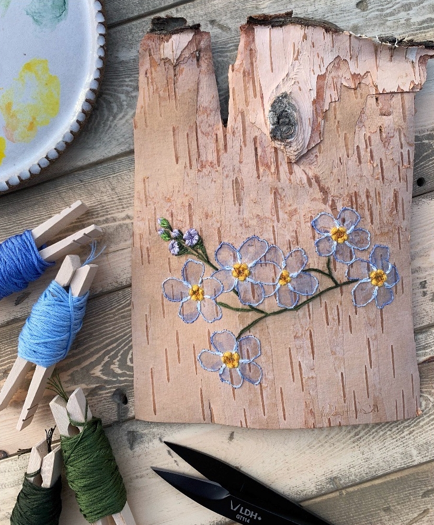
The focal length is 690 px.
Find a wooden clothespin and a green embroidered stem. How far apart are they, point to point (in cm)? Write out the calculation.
Wooden clothespin: pixel (58, 226), depth ~ 30.1 cm
Green embroidered stem: pixel (291, 309), depth ~ 29.7 cm
Gap across the image ~ 10.7 cm
Depth gap = 30.1 - 29.7 = 0.4 cm
Distance = sqrt(gap across the image**2 + depth gap**2) = sqrt(10.7**2 + 0.4**2) = 10.7 cm
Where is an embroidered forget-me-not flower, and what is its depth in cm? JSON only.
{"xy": [244, 270], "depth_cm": 29.6}
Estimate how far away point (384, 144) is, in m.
0.293
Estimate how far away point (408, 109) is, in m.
0.291
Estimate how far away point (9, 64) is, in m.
0.296
